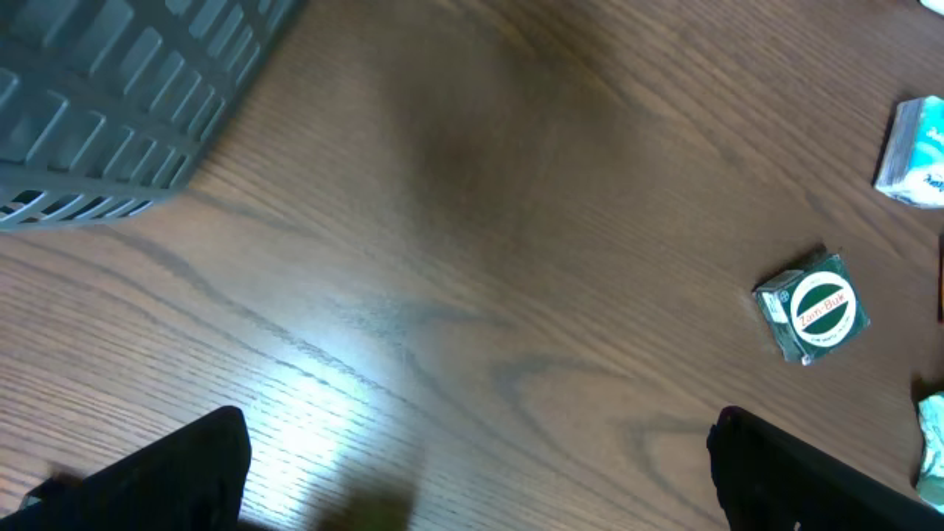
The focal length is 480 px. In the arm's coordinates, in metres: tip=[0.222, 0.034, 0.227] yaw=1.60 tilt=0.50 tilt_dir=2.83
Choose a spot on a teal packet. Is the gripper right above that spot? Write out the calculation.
Teal packet: at (909, 182)
Spot straight below the gripper: (413, 318)
Error right in the picture ≈ 0.368 m
Error up in the picture ≈ 0.102 m
Picture right, in the arm's axes = (cos(yaw), sin(yaw)) = (cos(1.60), sin(1.60)) = (-0.029, 1.000)
Picture up, in the arm's axes = (-sin(yaw), cos(yaw)) = (-1.000, -0.029)
Move = error right × picture right + error up × picture up = 0.368 × (-0.029, 1.000) + 0.102 × (-1.000, -0.029) = (-0.113, 0.365) m
Target = tip + move = (0.222, 0.034) + (-0.113, 0.365) = (0.109, 0.399) m
Distance to move = √((-0.113)² + 0.365²) = 0.382 m
Lined up (within 0.02 m)? 0.382 ≥ 0.02, so no
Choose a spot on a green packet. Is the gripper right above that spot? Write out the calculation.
Green packet: at (807, 300)
Spot straight below the gripper: (413, 318)
Error right in the picture ≈ 0.288 m
Error up in the picture ≈ 0.014 m
Picture right, in the arm's axes = (cos(yaw), sin(yaw)) = (cos(1.60), sin(1.60)) = (-0.029, 1.000)
Picture up, in the arm's axes = (-sin(yaw), cos(yaw)) = (-1.000, -0.029)
Move = error right × picture right + error up × picture up = 0.288 × (-0.029, 1.000) + 0.014 × (-1.000, -0.029) = (-0.022, 0.288) m
Target = tip + move = (0.222, 0.034) + (-0.022, 0.288) = (0.200, 0.322) m
Distance to move = √((-0.022)² + 0.288²) = 0.289 m
Lined up (within 0.02 m)? 0.289 ≥ 0.02, so no
